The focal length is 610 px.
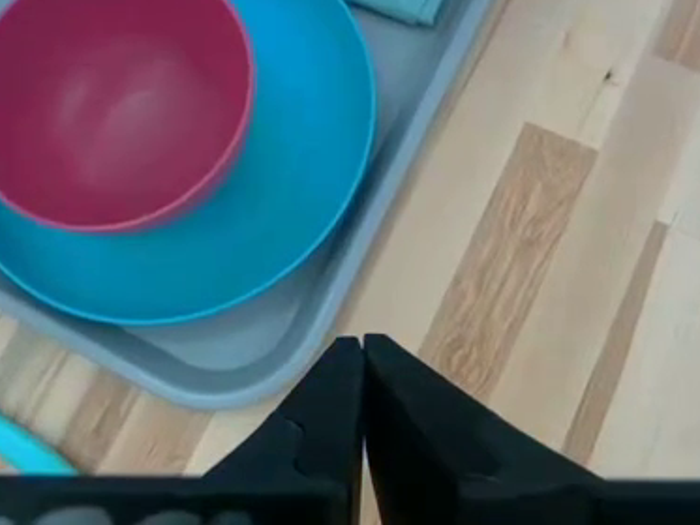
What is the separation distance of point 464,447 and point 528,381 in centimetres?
29.7

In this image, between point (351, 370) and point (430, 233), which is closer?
point (351, 370)

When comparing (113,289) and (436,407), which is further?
(113,289)

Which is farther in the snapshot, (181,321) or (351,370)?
(181,321)

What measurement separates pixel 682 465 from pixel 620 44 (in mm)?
253

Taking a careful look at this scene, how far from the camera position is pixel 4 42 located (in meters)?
0.320

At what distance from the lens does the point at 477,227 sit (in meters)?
0.366

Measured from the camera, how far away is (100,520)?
0.034 meters

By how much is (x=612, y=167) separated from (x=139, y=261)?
0.947 ft

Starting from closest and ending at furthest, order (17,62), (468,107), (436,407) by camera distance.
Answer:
(436,407) → (17,62) → (468,107)

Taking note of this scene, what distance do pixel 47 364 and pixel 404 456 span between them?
33.1 cm

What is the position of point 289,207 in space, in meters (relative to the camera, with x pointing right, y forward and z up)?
(-0.036, 0.359, 0.033)

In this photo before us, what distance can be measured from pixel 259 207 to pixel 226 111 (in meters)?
0.059

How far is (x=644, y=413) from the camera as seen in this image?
1.126 ft

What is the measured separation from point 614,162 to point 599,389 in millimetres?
135

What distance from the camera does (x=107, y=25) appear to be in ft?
1.142

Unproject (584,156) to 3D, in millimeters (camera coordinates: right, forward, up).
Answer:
(141, 375, 64)

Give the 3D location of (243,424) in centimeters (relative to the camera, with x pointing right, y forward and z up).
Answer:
(-6.1, 34.2, -9.2)

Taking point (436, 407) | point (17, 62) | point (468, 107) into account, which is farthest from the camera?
point (468, 107)

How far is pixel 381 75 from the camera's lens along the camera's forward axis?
1.258ft

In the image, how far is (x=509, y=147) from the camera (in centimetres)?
37.6

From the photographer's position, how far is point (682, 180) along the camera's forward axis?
0.371m

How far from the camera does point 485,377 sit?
347 millimetres
